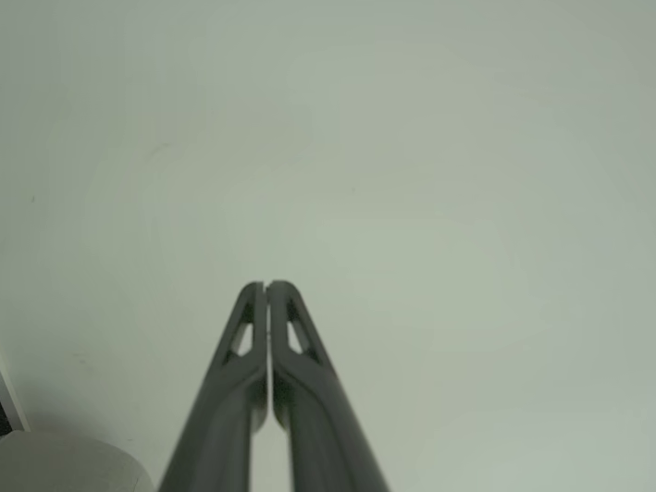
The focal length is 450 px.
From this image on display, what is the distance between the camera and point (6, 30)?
0.454 meters

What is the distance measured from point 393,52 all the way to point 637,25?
267mm

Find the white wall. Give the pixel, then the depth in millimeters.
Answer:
(405, 138), 571 millimeters

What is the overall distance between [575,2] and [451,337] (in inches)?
17.90

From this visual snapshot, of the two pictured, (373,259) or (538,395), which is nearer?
(373,259)

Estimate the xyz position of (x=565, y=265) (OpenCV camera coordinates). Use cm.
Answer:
(32.8, 2.8, 68.1)

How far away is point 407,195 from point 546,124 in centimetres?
17.8

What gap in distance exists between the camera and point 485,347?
29.12 inches

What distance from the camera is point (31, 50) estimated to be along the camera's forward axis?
46.7cm

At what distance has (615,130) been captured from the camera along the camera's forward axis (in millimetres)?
596

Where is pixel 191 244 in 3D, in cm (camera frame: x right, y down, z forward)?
(-18.8, -0.2, 60.4)

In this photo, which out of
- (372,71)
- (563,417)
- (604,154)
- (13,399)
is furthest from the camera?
(563,417)

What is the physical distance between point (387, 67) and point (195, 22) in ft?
0.717

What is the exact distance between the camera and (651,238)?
67.1 cm

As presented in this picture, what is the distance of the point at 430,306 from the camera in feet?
2.276

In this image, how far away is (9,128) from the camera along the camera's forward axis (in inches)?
19.78

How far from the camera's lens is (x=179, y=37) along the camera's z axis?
48.4cm

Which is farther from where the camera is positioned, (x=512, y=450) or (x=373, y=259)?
(x=512, y=450)
